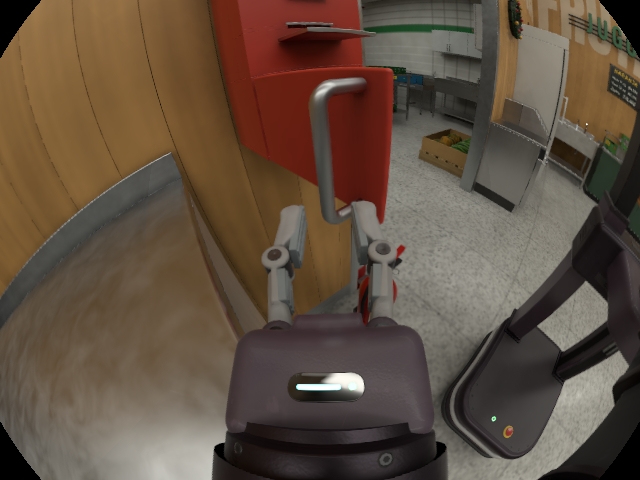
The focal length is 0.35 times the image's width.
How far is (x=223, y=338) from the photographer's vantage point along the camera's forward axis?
0.484ft

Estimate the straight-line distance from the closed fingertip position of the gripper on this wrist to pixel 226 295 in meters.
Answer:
0.16

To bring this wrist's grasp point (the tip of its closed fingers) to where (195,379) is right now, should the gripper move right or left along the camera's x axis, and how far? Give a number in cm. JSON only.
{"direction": "left", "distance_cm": 9.6}

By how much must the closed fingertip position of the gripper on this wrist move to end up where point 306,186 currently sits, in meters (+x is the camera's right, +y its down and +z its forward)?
(-0.043, -0.143, 0.489)

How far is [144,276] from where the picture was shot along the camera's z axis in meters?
0.20

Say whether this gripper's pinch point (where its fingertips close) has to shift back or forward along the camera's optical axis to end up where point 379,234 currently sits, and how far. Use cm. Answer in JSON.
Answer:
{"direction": "back", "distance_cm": 1.9}

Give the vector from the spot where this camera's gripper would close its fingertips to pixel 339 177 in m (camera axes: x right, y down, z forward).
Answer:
(0.015, -0.054, 0.093)

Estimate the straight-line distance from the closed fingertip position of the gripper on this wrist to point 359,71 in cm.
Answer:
11.4

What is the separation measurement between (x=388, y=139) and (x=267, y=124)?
202mm

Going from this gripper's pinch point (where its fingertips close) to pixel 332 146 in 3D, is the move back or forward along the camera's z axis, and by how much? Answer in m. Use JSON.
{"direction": "forward", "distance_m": 0.076}

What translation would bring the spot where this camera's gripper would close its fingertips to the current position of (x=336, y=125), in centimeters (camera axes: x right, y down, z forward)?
(1.0, -9.2, 5.5)

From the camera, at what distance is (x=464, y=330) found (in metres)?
0.92

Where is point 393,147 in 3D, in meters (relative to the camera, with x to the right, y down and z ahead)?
(0.935, -1.177, 2.548)

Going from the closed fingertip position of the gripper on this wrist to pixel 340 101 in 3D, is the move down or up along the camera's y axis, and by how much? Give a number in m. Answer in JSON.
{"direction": "up", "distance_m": 0.105}

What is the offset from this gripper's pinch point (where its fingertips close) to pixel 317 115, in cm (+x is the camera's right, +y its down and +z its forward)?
(-0.6, -6.9, 0.2)

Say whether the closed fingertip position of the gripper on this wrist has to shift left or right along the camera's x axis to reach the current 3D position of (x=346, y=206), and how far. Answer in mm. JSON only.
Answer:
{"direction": "right", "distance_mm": 19}

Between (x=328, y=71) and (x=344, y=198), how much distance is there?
12.6cm

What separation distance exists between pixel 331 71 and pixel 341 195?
4.86 inches

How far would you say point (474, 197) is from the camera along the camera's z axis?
1.70 metres

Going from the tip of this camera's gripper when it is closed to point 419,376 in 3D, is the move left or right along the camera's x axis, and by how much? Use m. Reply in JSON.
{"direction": "right", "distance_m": 0.021}
